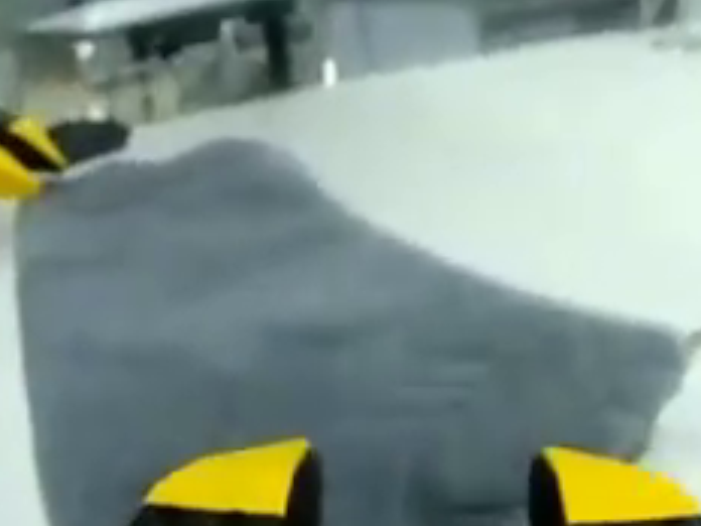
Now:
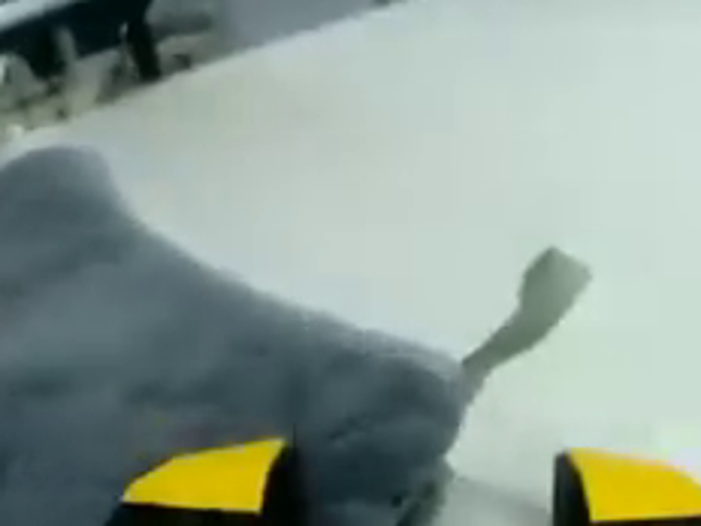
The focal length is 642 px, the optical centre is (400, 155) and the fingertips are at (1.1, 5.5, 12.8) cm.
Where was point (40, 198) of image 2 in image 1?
[248, 182]
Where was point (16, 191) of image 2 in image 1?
[216, 173]
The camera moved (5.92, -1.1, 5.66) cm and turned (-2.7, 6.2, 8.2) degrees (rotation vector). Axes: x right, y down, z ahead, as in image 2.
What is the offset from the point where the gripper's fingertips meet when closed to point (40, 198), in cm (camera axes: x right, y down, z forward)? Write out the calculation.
In image 1: (248, 182)
Lens distortion: too large to triangulate
Estimated depth: about 27.6 cm
Right of the camera: about -17.5 cm
Down from the camera: about 2.0 cm
Offset = (right, down, depth) - fingertips = (-17.5, 2.0, 27.6) - (1.1, 5.5, 12.8) = (-18.6, -3.5, 14.8) cm
Would closing now pinch that exact spot? no
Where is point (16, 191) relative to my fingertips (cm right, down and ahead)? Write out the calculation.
In image 1: (216, 173)
Lens distortion: too large to triangulate
Estimated depth: about 28.6 cm
Right of the camera: about -19.7 cm
Down from the camera: about 1.8 cm
Offset = (right, down, depth) - fingertips = (-19.7, 1.8, 28.6) - (1.1, 5.5, 12.8) = (-20.8, -3.7, 15.8) cm
Would closing now pinch that exact spot? no
